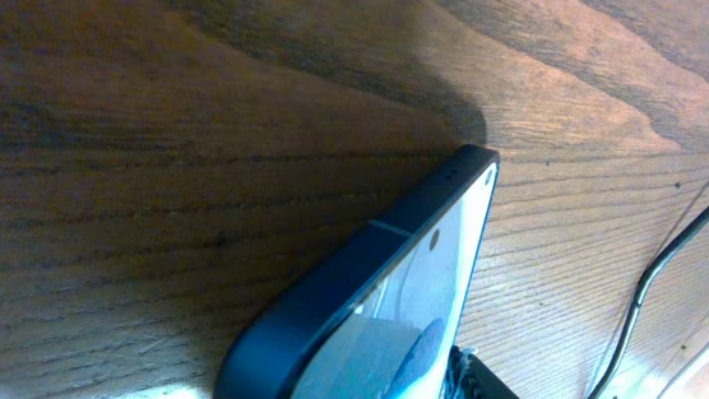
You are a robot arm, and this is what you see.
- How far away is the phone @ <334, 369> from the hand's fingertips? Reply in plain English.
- Measured at the fingertips, my distance to the phone @ <334, 369> is 1.4 inches.
